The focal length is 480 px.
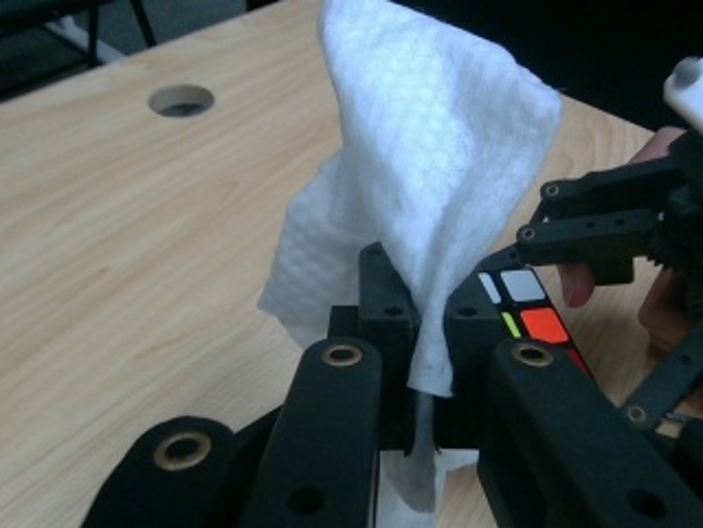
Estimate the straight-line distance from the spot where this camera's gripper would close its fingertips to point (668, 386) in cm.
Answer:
9.3

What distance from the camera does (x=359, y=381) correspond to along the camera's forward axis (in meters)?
0.066

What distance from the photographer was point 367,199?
9.8 cm

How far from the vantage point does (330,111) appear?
1.262 ft

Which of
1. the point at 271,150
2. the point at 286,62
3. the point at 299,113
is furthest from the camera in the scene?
the point at 286,62

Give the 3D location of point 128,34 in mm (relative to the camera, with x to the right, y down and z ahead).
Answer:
(-708, -730, 1528)

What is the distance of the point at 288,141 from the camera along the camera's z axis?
35.4 cm

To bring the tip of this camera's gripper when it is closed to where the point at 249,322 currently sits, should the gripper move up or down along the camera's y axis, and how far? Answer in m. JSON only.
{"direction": "down", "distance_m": 0.023}

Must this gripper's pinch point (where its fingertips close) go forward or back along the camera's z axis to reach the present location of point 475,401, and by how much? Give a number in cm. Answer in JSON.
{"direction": "back", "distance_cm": 3.4}

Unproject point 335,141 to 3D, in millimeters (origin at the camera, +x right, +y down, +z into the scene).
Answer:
(-12, -91, 358)

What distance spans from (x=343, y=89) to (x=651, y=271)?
0.275 meters

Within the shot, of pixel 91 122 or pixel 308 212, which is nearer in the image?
pixel 308 212

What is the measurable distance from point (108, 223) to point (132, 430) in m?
0.133

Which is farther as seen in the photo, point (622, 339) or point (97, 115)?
point (97, 115)

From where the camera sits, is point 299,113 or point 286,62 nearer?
point 299,113

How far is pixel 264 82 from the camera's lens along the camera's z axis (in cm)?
40.7

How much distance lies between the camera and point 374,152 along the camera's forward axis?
0.094m

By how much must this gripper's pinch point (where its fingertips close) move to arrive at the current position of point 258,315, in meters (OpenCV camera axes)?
(-0.062, 0.019, 0.138)

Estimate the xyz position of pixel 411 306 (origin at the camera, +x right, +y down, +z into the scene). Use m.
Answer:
(0.011, 0.008, 0.087)

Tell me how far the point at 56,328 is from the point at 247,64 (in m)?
0.284

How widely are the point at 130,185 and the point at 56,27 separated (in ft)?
5.539

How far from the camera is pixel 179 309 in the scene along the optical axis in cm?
25.1

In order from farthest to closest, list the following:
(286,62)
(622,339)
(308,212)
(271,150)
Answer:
(286,62)
(271,150)
(622,339)
(308,212)

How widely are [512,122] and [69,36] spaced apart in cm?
188.1

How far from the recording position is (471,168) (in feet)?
0.297

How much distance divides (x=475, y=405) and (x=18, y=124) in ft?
1.272

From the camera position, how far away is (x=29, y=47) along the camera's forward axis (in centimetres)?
152.7
